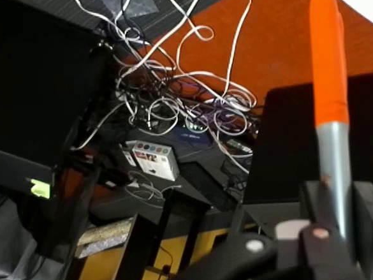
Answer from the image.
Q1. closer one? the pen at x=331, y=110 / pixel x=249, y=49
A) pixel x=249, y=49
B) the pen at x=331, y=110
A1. B) the pen at x=331, y=110

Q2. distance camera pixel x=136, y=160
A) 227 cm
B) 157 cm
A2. A) 227 cm

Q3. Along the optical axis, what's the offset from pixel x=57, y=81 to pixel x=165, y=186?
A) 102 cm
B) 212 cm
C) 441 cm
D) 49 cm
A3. A) 102 cm

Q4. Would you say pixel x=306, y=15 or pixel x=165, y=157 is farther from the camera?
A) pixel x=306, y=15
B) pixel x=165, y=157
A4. B) pixel x=165, y=157

